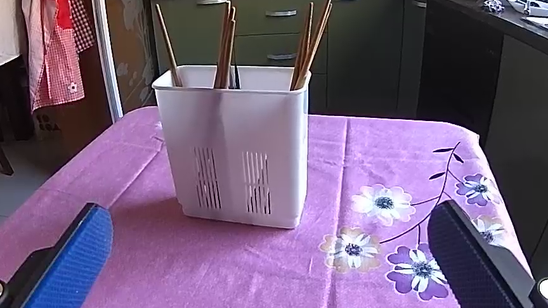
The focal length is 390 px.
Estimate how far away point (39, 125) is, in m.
2.077
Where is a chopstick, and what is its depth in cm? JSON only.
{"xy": [174, 73], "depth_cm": 39.6}
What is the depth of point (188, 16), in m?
1.877
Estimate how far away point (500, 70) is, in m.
1.049
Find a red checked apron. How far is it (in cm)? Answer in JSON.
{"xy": [51, 59], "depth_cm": 124.1}
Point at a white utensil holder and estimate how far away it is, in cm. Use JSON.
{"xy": [234, 144], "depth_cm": 36.0}
